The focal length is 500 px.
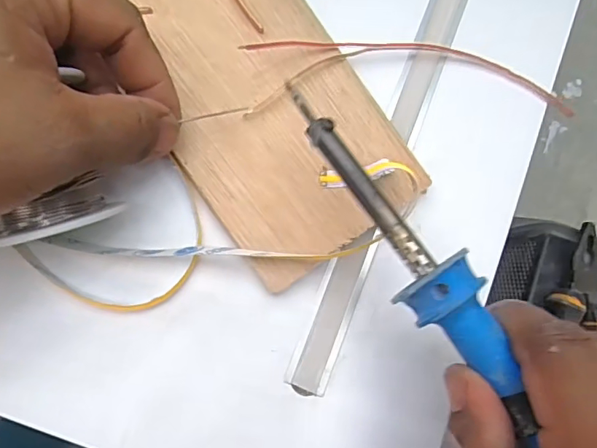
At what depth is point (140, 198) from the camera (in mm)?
224

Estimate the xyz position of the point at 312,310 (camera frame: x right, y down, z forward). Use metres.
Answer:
(0.006, 0.040, 0.231)

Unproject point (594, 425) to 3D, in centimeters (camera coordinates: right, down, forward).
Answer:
(8.3, 5.6, 14.0)

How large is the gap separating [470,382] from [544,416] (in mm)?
27

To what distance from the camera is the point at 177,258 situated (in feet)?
0.70

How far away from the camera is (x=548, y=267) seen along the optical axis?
0.45m

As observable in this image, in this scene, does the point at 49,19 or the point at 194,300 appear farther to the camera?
the point at 194,300

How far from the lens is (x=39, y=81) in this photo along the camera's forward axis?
144 mm

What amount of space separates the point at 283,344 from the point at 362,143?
0.330ft

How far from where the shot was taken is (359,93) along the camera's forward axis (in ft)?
0.80

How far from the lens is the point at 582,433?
5.54 inches

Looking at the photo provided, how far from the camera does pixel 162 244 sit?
0.22m

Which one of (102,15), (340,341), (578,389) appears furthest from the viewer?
(340,341)

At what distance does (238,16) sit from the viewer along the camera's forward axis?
23.8 cm

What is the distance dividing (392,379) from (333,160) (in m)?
0.11

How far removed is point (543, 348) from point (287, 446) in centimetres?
11.7

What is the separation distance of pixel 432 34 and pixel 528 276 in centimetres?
27.1

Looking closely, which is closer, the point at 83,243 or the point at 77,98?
the point at 77,98

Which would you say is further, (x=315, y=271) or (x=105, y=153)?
(x=315, y=271)

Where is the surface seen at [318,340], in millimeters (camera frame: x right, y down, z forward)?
(9, 53, 230)

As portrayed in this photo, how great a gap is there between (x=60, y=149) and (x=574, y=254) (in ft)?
1.39

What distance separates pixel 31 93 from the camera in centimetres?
14.0

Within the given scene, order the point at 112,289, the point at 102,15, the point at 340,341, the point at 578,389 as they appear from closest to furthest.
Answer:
1. the point at 578,389
2. the point at 102,15
3. the point at 112,289
4. the point at 340,341
